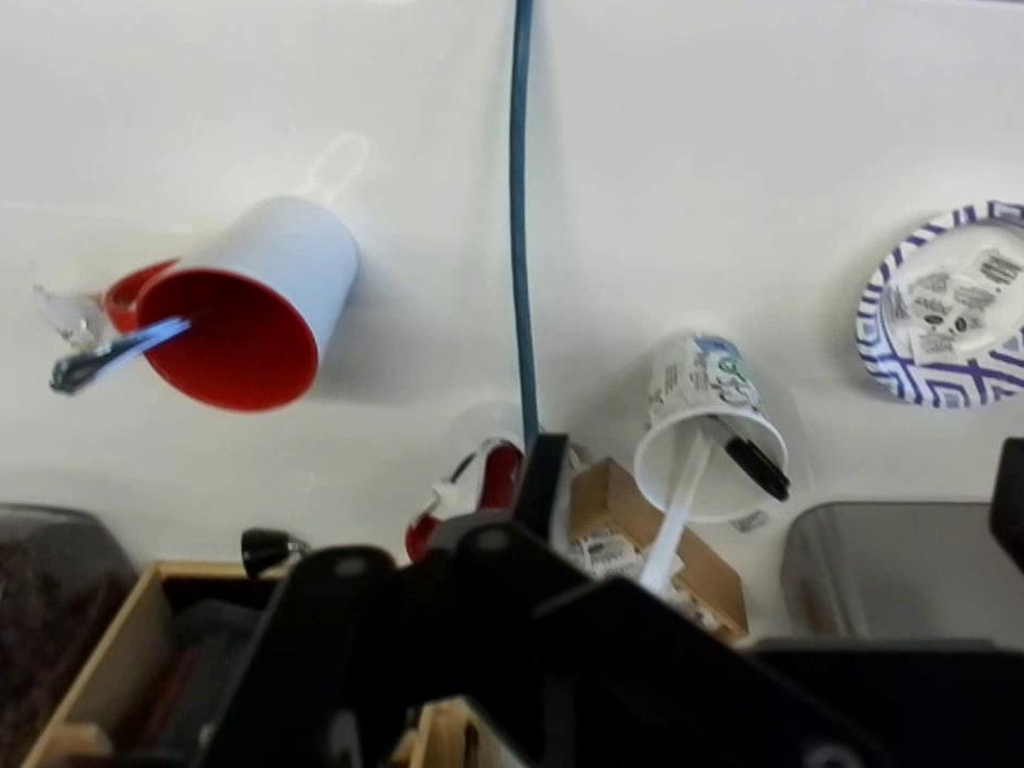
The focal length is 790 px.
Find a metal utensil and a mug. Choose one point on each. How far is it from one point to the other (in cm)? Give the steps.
Metal utensil: at (136, 342), depth ~ 39.9 cm
Mug: at (285, 267), depth ~ 40.8 cm
Offset in the image plane ~ 8.1 cm
Depth offset = 40.8 - 39.9 = 0.9 cm
Total distance = sqrt(offset in the image plane**2 + depth offset**2) = sqrt(8.1**2 + 0.9**2) = 8.1 cm
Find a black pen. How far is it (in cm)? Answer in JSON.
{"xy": [741, 450], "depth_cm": 45.6}
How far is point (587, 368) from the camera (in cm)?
56.1
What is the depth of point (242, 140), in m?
0.47
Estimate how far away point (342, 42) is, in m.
0.44
